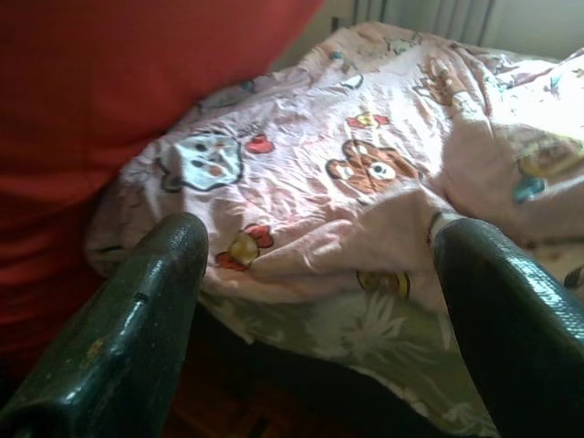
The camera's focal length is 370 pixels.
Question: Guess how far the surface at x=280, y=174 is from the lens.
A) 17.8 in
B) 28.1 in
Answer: B

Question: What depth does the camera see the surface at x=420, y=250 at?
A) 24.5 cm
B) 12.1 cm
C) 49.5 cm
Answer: C

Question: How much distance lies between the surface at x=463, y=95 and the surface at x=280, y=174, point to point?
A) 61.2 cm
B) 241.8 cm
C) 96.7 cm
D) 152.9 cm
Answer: A

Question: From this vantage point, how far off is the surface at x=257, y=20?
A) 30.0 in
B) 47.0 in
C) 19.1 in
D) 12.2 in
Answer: A

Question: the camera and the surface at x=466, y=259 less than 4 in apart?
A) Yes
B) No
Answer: A

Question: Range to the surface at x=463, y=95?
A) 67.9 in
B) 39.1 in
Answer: B

